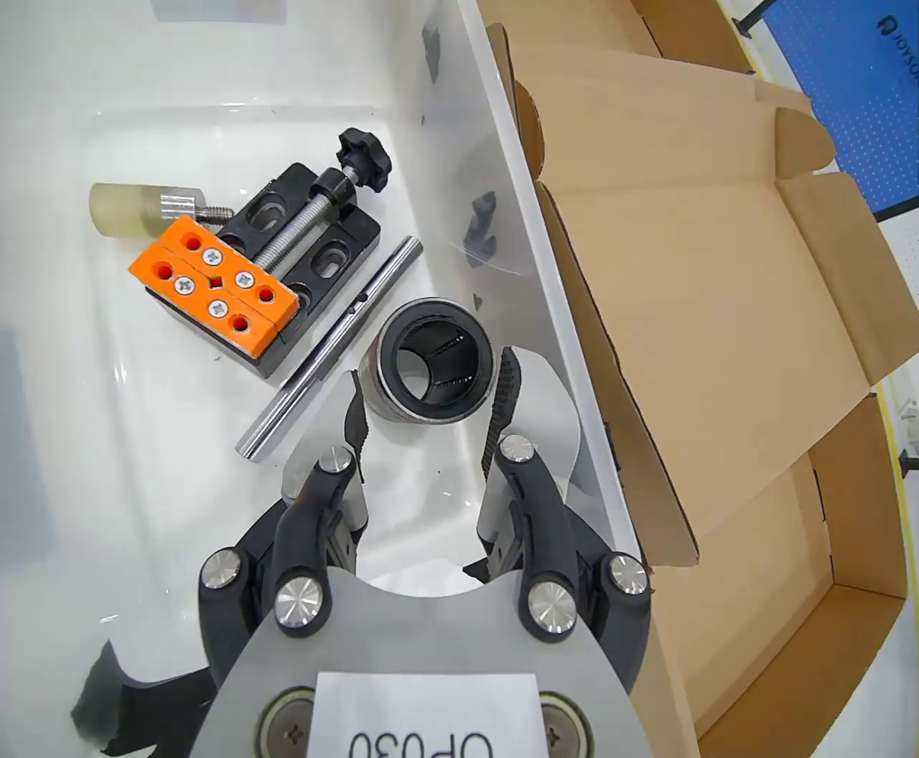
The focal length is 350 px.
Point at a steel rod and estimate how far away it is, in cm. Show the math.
Position in the image: (332, 347)
Endpoints: (246, 458), (418, 240)
Apparent size = sqrt((418 - 246)^2 + (458 - 240)^2) = 278 px
Physical size: about 15.2 cm
Depth = focal length * physical size / apparent size = 350 * 15.2 / 278 = 19.1 cm
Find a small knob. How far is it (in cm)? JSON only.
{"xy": [138, 210], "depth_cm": 16.8}
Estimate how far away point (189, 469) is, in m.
0.168
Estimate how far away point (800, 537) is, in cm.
29.6
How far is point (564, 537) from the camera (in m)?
0.071
